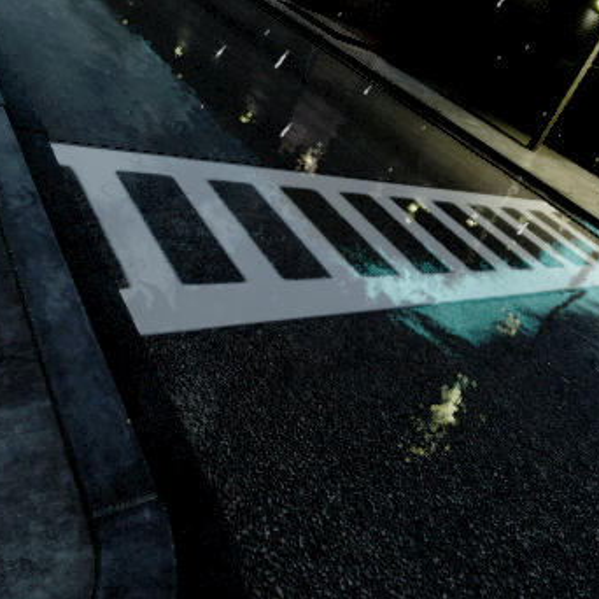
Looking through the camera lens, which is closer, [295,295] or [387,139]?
[295,295]

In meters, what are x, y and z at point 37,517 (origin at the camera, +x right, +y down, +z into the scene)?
(-1.11, 0.90, 2.67)

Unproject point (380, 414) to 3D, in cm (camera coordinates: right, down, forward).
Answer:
(64, 85, 445)

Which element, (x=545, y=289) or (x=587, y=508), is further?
(x=545, y=289)

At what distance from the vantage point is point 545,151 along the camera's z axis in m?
16.8

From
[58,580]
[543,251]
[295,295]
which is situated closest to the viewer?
[58,580]

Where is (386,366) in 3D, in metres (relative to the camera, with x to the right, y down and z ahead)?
(0.76, 0.55, 4.96)

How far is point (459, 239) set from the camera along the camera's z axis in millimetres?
8174

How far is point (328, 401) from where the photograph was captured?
14.2ft

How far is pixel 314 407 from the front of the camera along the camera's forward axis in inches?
167

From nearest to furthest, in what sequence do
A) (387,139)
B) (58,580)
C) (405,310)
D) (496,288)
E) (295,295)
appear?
(58,580) → (295,295) → (405,310) → (496,288) → (387,139)

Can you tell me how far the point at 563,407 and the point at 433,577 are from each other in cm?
277

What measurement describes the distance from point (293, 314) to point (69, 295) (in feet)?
6.33

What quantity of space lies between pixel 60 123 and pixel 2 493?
4.64 meters

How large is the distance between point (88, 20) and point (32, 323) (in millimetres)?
8405

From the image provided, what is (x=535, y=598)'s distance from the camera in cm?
368

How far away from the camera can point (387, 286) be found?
613cm

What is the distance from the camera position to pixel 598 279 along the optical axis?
923cm

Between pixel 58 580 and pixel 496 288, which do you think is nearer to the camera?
pixel 58 580

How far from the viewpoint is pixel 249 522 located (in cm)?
335

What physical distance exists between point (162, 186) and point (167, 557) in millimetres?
4064

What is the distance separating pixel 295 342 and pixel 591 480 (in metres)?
2.72

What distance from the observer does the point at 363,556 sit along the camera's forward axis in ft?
11.3
